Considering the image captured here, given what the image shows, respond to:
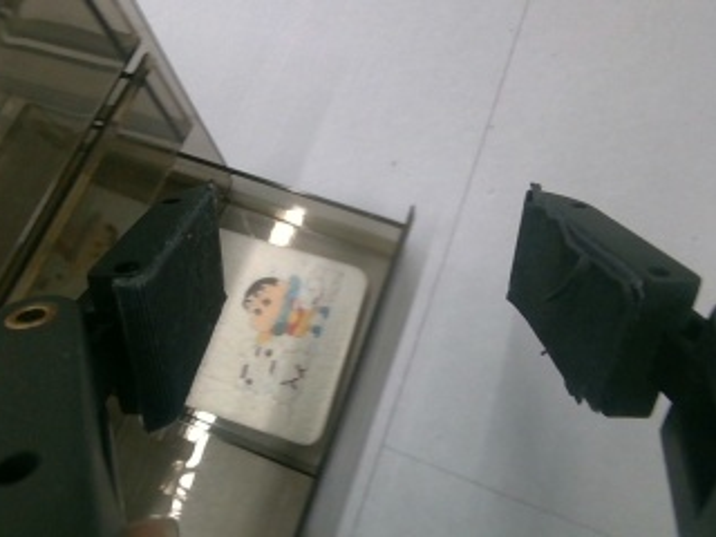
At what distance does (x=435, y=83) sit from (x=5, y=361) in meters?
0.173

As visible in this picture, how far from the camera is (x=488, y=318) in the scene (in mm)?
161

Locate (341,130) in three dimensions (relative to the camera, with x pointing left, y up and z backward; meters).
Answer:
(0.007, 0.053, -0.186)

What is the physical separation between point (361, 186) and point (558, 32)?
102 millimetres

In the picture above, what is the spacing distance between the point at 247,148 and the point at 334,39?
0.199 ft

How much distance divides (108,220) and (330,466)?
9.5 centimetres

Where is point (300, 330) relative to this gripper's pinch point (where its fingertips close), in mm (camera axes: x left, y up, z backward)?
(18, -24, -45)

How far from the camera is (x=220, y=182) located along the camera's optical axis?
0.174 metres

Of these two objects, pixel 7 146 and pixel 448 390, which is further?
pixel 448 390

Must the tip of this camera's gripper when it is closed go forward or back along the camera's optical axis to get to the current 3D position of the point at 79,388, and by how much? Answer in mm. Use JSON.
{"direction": "back", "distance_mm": 52}

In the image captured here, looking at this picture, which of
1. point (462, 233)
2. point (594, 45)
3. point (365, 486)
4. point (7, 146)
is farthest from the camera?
point (594, 45)

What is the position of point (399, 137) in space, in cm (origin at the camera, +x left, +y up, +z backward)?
(-1.5, 4.9, -18.4)

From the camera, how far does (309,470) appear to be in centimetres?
14.5

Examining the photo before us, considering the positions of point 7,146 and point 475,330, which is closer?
point 7,146

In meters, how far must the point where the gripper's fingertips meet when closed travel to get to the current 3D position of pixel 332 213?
0.067

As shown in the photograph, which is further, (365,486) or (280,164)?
(280,164)

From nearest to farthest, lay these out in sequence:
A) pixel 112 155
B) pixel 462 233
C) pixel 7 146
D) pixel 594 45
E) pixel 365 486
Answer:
1. pixel 7 146
2. pixel 112 155
3. pixel 365 486
4. pixel 462 233
5. pixel 594 45

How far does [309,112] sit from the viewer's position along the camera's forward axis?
18.9cm

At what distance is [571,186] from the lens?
0.570 ft

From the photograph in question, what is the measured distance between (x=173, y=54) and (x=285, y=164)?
0.075 metres

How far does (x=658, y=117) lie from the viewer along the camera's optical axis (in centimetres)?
18.1

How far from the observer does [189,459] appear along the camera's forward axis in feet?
0.482

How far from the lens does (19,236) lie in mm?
97

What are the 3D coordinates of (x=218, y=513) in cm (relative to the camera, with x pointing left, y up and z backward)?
(4.2, -7.3, -14.2)

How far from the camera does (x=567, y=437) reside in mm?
148

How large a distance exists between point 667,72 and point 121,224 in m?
0.199

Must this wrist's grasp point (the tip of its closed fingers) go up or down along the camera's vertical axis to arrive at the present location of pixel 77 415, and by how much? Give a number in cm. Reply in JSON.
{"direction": "down", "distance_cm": 2.1}
